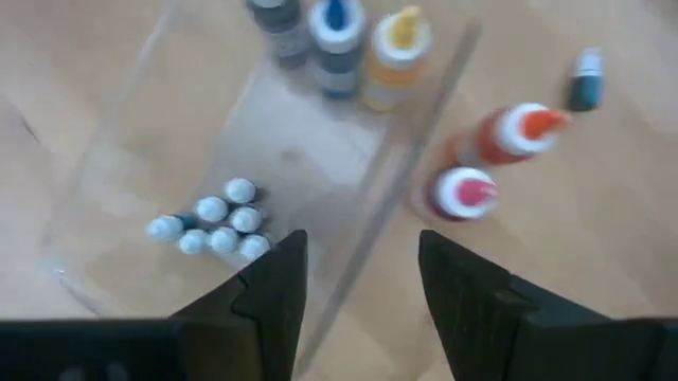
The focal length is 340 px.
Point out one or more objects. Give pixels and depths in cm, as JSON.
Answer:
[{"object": "orange bottle", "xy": [509, 133], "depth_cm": 18.6}]

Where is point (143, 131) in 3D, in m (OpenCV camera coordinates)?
(-0.160, -0.046, 0.280)

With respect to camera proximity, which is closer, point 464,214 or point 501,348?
point 501,348

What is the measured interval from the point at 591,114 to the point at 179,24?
34.4cm

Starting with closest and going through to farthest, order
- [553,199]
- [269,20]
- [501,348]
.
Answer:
[501,348]
[269,20]
[553,199]

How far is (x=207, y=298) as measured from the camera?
0.203ft

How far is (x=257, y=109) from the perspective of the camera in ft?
0.91

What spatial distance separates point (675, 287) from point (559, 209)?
10.7 centimetres

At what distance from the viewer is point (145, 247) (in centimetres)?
27.8

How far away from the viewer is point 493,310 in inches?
2.69

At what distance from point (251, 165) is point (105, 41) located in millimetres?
163

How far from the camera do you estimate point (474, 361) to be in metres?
0.08

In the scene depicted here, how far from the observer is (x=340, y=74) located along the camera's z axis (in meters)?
0.22

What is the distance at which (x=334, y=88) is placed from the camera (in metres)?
0.25

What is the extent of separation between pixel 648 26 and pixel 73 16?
47.3 cm

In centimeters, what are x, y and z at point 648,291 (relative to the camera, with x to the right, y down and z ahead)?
(24.4, 8.1, 26.6)

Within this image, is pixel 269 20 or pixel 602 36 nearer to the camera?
pixel 269 20

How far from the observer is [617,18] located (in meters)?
0.27
